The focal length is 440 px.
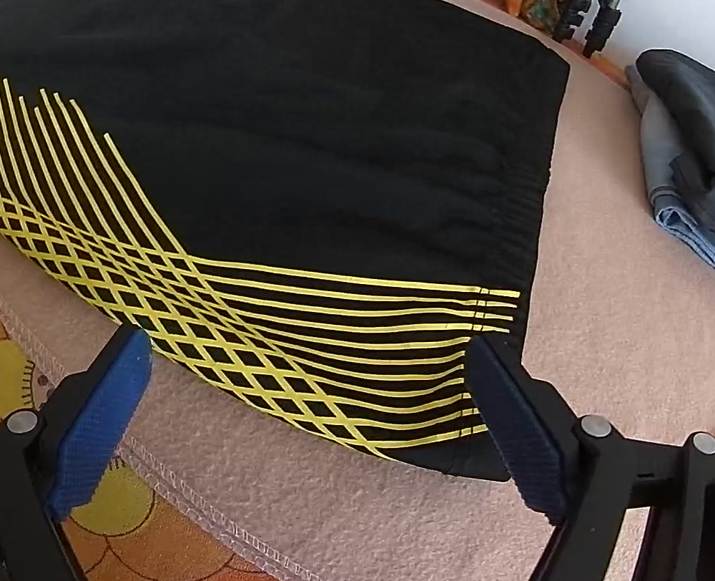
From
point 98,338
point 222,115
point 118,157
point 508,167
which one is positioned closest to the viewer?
point 98,338

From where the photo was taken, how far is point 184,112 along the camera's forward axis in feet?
0.620

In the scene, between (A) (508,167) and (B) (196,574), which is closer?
(B) (196,574)

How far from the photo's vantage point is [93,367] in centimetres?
8.4

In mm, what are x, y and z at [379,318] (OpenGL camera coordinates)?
(8, -10, -162)

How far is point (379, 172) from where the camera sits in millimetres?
195

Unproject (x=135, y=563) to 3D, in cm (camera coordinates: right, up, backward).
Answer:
(-6.3, -8.8, -10.4)

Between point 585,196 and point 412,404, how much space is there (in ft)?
0.632

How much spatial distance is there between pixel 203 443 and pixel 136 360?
0.045 metres

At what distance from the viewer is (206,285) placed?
0.153m

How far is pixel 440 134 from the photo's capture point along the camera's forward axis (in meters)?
0.219

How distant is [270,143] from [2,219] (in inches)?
4.95

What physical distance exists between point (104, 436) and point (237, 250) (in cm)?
9.8

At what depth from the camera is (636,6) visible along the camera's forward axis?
0.371 m

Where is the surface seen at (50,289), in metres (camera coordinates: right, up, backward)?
(-0.113, -0.004, -0.135)

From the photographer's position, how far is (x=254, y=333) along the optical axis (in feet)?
0.464

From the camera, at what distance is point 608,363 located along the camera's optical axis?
18.9cm

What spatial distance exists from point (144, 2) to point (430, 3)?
0.815 ft

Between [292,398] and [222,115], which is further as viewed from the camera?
[222,115]

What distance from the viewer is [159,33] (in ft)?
0.661

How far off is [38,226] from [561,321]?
9.14 inches

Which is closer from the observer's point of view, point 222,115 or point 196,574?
point 196,574

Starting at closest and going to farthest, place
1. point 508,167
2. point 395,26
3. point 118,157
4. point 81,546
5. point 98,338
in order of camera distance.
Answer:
1. point 81,546
2. point 98,338
3. point 118,157
4. point 508,167
5. point 395,26
